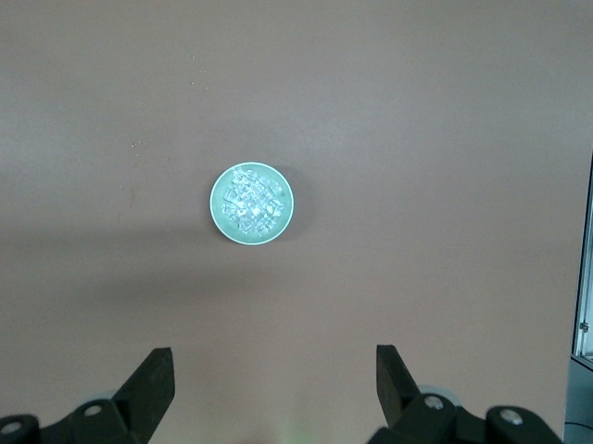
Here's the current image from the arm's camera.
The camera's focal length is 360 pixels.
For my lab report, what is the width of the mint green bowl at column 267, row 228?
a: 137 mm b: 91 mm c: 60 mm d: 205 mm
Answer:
a
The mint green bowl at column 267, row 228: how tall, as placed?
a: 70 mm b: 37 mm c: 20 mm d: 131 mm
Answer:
b
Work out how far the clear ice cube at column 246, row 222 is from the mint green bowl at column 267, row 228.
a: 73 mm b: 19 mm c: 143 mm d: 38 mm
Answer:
d
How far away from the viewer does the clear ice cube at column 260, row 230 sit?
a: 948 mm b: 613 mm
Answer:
b
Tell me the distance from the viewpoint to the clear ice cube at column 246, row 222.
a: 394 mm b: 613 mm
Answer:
b
